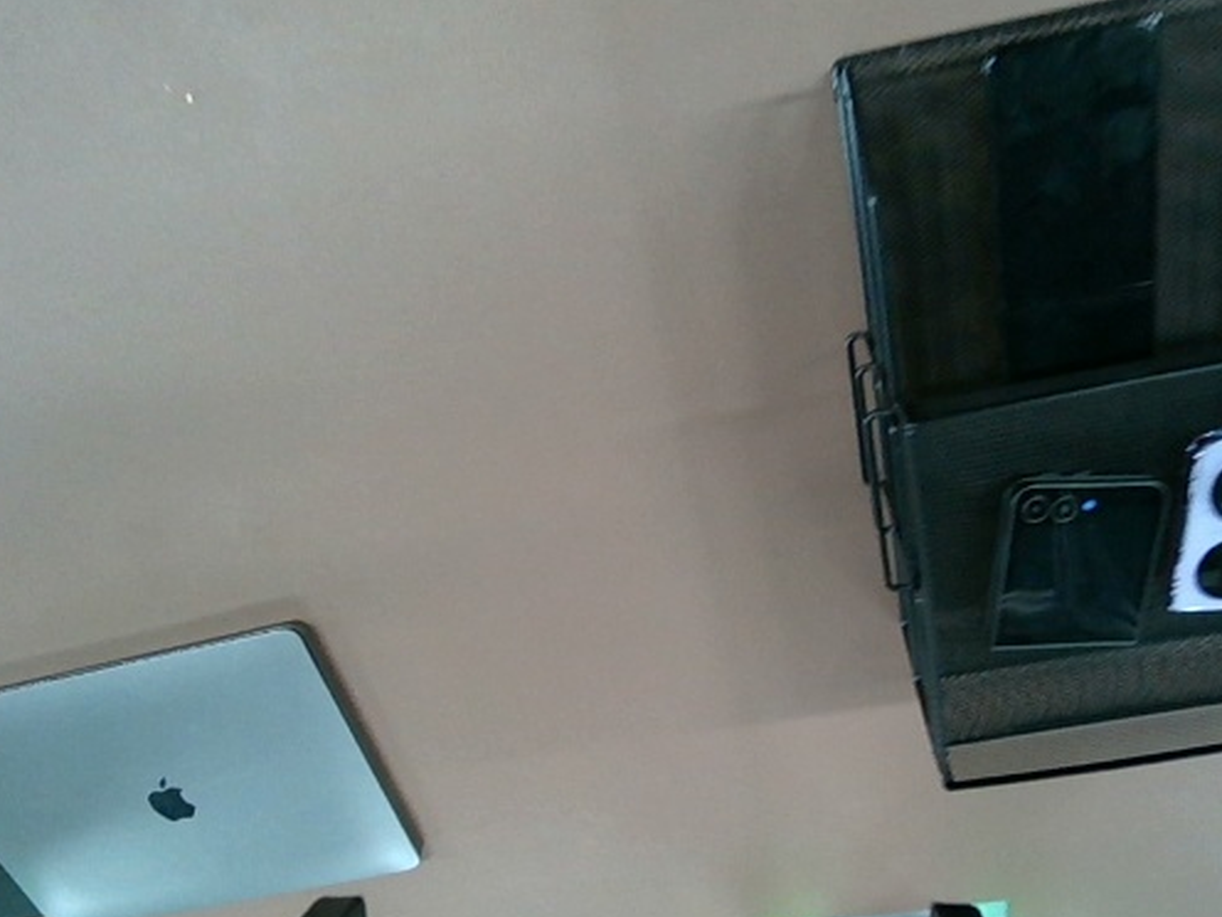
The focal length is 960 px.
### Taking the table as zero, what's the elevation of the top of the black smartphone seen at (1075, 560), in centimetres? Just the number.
14.7

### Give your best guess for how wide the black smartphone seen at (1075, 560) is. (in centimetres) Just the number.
7.2

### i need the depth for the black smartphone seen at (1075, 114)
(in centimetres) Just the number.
47.4

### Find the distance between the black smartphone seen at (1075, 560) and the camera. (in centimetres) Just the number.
43.0

